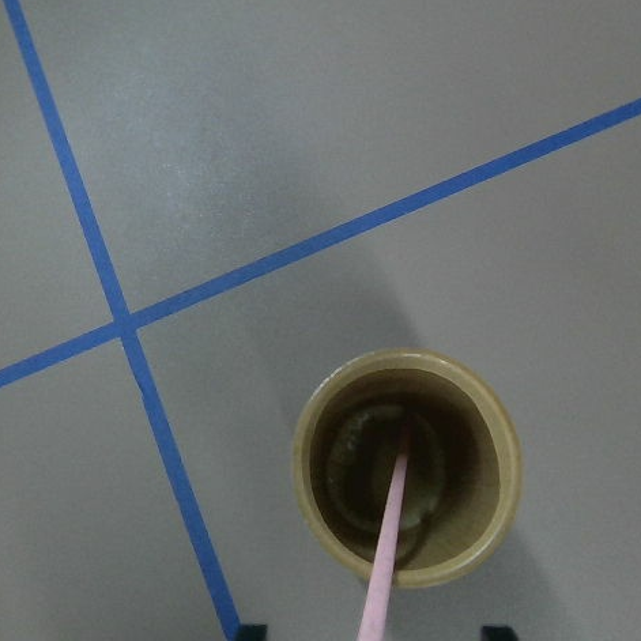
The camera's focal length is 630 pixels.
the tan cup measured width: 79 mm.
estimated 3D distance, the chopstick at (391, 534) to the tan cup at (482, 422): 53 mm.
camera range to the tan cup: 237 mm.
